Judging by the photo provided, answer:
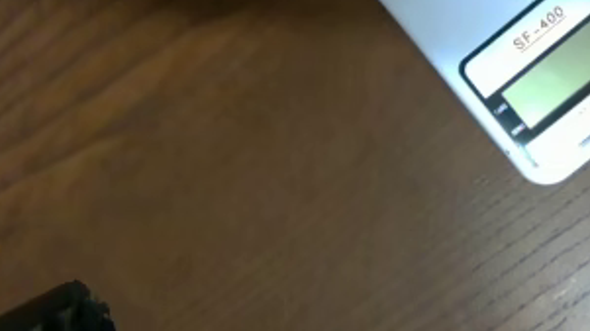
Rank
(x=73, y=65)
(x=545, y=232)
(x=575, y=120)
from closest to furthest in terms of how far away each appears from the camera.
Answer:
1. (x=575, y=120)
2. (x=545, y=232)
3. (x=73, y=65)

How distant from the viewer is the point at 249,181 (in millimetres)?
282

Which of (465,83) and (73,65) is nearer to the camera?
(465,83)

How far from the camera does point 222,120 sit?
0.281 m

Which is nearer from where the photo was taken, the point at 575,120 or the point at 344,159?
the point at 575,120

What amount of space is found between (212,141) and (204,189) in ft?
0.068

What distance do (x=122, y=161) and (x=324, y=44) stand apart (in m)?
0.102

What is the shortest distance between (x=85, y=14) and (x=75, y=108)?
0.041 metres

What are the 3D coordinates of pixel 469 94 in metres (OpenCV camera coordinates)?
(0.066, -0.027, 0.235)

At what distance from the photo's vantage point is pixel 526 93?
23.2cm

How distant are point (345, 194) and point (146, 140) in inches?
3.53

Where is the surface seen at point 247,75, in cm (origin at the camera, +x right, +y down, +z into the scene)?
(-1.9, -3.8, 27.6)

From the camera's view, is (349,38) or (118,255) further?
(118,255)

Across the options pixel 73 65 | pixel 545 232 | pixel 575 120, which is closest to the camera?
pixel 575 120

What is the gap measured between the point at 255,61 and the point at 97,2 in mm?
74

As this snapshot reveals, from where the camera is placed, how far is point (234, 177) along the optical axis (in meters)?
0.283

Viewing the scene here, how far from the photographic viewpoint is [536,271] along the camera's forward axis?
10.19 inches

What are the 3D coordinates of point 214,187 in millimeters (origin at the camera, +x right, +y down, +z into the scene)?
(-33, 9, 286)

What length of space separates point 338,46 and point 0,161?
0.517ft

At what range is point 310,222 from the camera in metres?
0.278

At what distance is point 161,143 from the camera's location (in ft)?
0.947

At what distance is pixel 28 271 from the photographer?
311 millimetres

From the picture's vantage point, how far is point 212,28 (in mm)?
277
